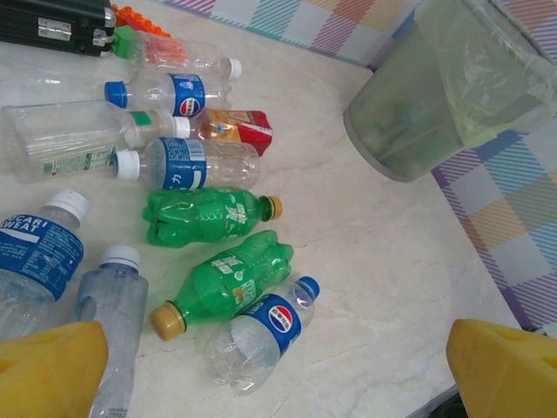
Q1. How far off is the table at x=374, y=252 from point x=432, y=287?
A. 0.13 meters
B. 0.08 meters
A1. A

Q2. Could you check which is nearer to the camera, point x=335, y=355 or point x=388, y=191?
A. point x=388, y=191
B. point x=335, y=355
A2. B

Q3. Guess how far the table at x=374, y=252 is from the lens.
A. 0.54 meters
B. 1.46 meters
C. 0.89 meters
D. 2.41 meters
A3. A

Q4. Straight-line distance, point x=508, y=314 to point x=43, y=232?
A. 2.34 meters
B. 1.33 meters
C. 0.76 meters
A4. C

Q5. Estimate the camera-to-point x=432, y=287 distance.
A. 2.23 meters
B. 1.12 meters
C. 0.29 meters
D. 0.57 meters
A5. D

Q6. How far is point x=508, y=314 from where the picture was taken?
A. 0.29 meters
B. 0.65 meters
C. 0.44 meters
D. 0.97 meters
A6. B

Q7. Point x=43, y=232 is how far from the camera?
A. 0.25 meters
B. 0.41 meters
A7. A

